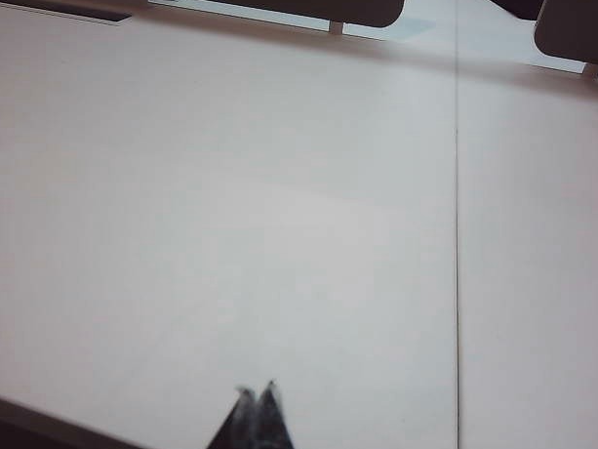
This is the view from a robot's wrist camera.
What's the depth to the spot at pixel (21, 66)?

52.2 cm

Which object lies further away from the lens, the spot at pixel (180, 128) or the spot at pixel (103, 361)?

the spot at pixel (180, 128)

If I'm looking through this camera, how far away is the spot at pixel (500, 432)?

21.5 cm

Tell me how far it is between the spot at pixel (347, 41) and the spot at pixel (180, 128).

39.1 cm

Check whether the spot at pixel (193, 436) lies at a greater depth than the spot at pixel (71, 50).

no

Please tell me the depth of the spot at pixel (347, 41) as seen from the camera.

71.0 cm

